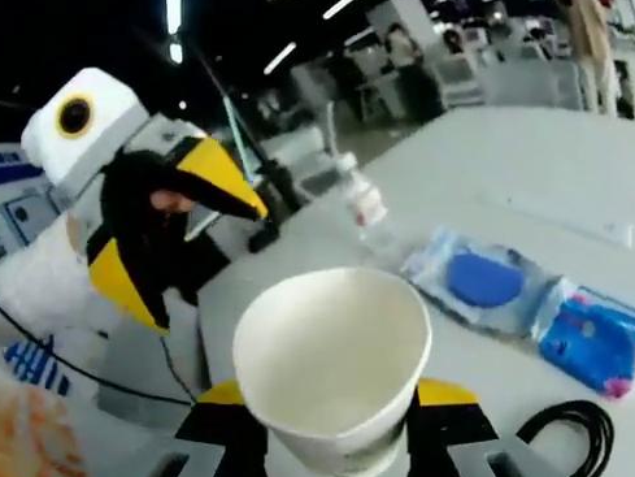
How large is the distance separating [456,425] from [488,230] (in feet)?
1.29

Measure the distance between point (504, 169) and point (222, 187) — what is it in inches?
22.72

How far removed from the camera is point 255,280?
1.975 feet

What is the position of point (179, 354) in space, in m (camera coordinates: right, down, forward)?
(-0.288, 0.233, 0.483)

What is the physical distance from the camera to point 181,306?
61.7 cm

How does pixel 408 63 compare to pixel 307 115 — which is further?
pixel 307 115

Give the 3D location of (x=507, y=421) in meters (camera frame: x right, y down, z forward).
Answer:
(0.174, 0.167, 0.166)

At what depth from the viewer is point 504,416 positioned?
0.563ft

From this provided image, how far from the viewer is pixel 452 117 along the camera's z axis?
0.87 m

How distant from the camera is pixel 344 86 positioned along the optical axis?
3884mm

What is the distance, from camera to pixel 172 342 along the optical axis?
0.50 meters

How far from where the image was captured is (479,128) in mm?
690

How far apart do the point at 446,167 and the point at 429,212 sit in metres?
0.19

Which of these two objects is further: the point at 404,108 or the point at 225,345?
the point at 404,108

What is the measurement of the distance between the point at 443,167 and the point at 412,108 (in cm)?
324.2

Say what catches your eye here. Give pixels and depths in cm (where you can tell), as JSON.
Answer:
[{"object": "paper cup", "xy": [333, 360]}, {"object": "table", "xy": [523, 167], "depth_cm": 44.4}]

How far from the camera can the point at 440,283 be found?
33.3 centimetres

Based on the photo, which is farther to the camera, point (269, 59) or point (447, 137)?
point (269, 59)
